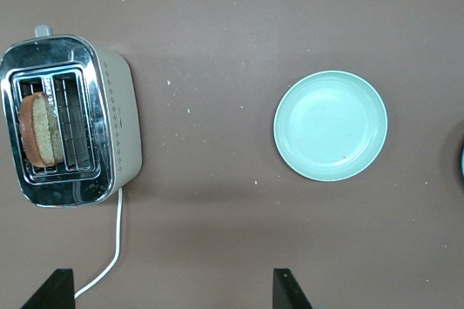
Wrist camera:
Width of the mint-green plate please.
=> Maybe 19.9 cm.
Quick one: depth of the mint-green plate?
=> Around 61.3 cm.
